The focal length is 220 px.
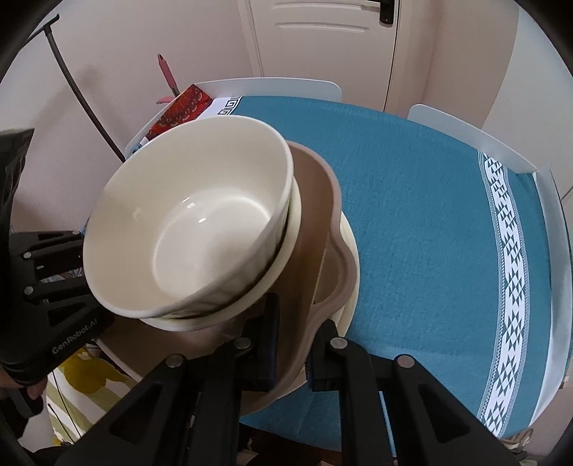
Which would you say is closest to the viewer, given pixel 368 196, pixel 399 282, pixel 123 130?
pixel 399 282

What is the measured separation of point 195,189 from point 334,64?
48.88 inches

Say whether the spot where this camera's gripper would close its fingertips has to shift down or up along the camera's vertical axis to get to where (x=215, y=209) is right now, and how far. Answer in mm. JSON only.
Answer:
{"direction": "up", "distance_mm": 58}

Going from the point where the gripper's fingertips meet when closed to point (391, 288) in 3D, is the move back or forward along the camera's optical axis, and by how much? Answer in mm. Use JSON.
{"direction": "forward", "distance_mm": 32}

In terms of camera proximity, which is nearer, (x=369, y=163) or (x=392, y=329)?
(x=392, y=329)

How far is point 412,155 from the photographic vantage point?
0.727ft

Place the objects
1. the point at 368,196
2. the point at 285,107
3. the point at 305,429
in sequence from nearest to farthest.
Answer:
the point at 305,429, the point at 368,196, the point at 285,107

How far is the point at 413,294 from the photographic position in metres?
0.16

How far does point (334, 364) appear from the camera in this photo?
0.07 metres

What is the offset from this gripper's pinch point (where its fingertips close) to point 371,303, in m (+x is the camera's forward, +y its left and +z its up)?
(0.030, -0.065, -0.009)

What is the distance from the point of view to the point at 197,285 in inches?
4.44

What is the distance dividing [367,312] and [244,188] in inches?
4.95

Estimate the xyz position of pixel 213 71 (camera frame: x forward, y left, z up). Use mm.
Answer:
(816, 370, 874)

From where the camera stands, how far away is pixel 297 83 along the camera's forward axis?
28.2 centimetres

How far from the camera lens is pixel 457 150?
0.728ft

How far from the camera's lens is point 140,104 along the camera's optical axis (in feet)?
1.88

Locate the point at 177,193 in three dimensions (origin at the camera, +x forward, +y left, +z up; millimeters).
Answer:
(132, 73, 34)

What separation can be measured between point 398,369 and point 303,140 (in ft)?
0.82

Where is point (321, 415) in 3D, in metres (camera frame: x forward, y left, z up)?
(0.125, -0.026, -0.126)

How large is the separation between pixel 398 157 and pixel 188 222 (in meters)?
0.23

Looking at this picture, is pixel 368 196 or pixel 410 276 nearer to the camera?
pixel 410 276

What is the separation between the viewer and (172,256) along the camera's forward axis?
123 millimetres

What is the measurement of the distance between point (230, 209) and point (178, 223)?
37mm

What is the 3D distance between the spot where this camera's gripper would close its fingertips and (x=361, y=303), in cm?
6.5

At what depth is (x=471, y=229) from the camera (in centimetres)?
17.1

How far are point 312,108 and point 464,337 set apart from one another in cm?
33.5

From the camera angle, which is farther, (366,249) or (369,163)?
(369,163)
